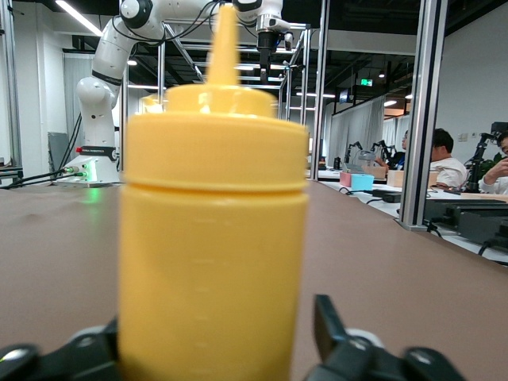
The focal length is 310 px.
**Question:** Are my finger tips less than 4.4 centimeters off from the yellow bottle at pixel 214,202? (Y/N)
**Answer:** N

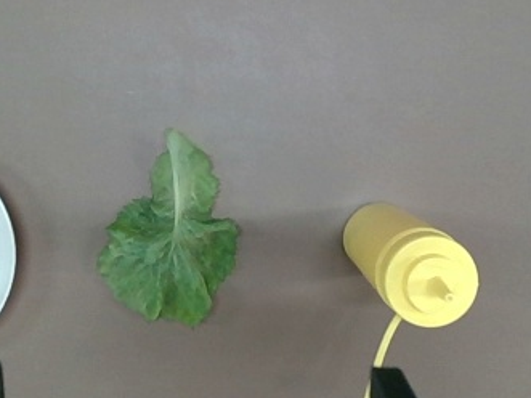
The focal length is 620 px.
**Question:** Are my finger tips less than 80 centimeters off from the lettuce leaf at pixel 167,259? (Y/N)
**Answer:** Y

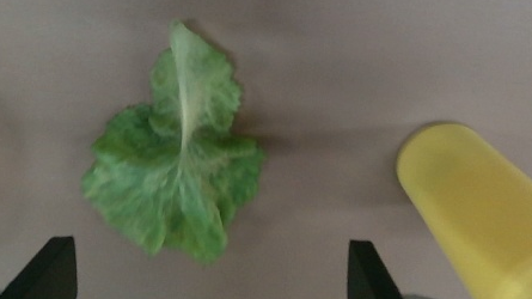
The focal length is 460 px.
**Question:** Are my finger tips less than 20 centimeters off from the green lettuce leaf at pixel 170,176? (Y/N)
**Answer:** Y

